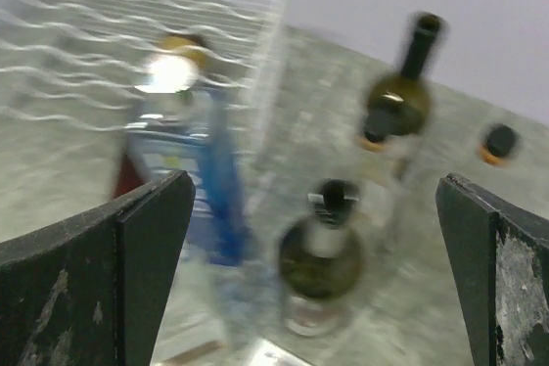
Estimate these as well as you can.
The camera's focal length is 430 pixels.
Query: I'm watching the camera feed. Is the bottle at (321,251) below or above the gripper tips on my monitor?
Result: The bottle at (321,251) appears below the gripper tips in the picture.
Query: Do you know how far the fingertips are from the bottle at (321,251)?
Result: 0.163 metres, roughly.
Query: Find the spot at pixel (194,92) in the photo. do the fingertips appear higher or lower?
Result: In the photo, the fingertips appear lower than the spot at pixel (194,92).
